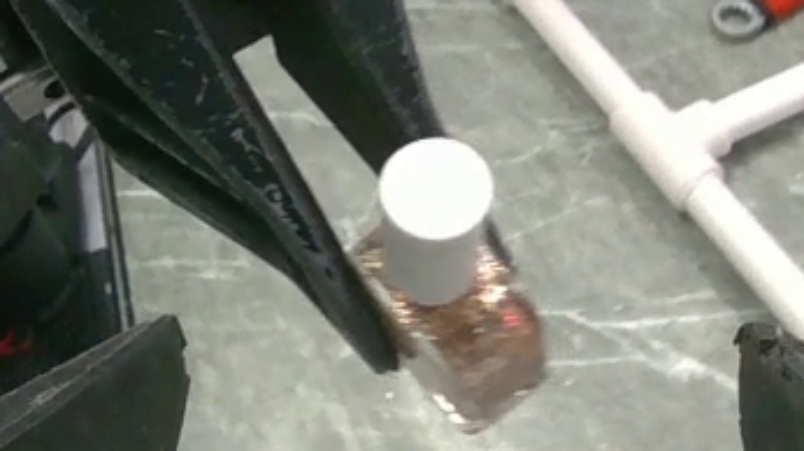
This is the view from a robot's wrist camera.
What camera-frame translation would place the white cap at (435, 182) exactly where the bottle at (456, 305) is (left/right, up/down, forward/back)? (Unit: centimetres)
Right 0.3 cm / down 2.2 cm / forward 1.7 cm
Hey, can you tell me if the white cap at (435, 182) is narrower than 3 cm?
Yes
